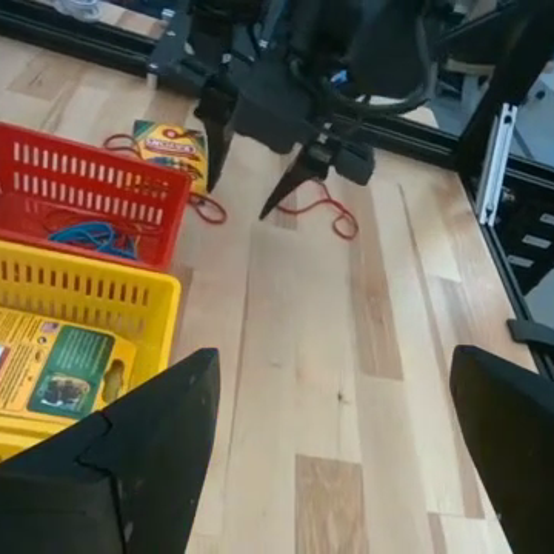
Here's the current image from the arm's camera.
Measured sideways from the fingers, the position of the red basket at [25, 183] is 22.6 centimeters to the left.
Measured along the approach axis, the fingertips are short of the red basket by 29.6 centimeters.
